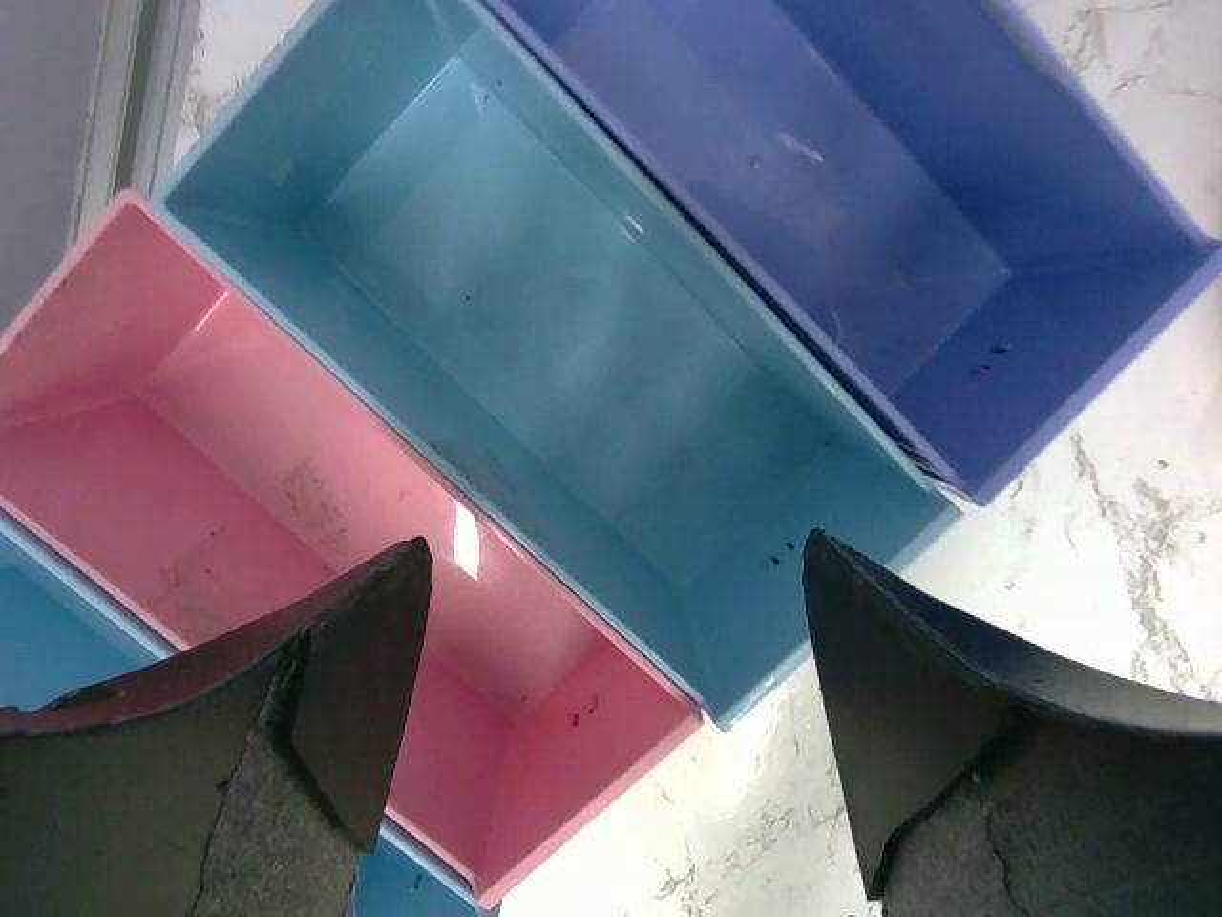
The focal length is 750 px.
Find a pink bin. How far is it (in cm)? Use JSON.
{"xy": [184, 449], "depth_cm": 22.2}
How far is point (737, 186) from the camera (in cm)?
21.7
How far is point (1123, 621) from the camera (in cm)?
25.4
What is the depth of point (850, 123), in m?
0.213
